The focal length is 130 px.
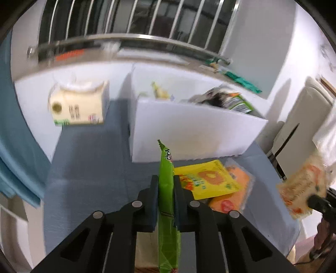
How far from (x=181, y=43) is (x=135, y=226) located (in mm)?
854

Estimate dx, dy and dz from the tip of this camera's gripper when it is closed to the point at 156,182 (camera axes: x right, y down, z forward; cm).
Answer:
(-0.7, -0.5, -2.8)

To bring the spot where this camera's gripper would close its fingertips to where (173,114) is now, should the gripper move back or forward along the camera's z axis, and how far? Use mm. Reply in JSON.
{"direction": "forward", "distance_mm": 27}

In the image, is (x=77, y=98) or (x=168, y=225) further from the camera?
(x=77, y=98)

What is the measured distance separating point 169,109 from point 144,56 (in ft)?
1.170

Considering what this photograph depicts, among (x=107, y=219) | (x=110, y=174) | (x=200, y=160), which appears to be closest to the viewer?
(x=107, y=219)

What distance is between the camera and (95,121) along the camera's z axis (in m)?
0.246

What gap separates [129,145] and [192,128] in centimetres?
12.4

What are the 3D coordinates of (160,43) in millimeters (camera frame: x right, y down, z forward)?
(-34, -682, 660)

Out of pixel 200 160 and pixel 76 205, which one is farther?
pixel 200 160

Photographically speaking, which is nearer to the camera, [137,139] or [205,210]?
[205,210]

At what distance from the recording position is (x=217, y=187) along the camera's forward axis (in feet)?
0.609

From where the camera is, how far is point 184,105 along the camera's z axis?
151 millimetres

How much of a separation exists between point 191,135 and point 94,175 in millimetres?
165

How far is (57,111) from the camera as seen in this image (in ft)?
0.644

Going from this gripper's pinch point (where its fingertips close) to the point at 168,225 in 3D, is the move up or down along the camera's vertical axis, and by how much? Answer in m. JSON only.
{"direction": "down", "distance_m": 0.021}

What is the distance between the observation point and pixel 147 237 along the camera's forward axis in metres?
0.133

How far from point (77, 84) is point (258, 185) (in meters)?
0.462

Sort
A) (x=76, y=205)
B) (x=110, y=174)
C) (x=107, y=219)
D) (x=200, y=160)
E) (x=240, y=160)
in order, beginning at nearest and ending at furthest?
(x=107, y=219), (x=76, y=205), (x=110, y=174), (x=200, y=160), (x=240, y=160)

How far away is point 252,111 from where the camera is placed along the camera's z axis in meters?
0.259

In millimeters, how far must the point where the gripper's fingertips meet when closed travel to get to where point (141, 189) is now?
72

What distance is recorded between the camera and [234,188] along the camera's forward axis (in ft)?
0.641

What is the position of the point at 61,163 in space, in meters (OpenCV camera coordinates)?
(-0.181, 0.032, 0.171)

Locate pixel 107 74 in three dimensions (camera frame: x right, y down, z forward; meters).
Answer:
(-0.157, -0.192, 0.286)

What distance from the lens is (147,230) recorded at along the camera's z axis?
61 mm

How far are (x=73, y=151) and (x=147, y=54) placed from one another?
1.480 feet

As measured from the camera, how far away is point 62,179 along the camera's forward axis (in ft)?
0.506
